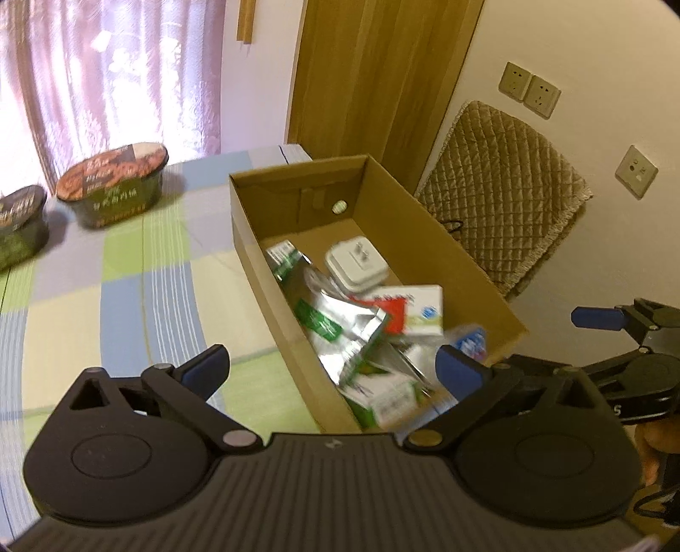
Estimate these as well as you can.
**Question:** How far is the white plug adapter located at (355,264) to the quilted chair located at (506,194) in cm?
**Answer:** 59.1 centimeters.

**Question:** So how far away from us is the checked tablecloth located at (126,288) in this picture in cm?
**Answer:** 38.5 centimeters.

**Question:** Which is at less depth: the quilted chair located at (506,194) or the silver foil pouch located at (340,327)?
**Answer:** The silver foil pouch.

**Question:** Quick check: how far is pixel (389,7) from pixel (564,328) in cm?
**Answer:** 90.7 centimeters.

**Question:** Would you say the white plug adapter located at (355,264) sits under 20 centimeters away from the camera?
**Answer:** No.

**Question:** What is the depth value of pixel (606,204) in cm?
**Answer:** 53.6 centimeters.

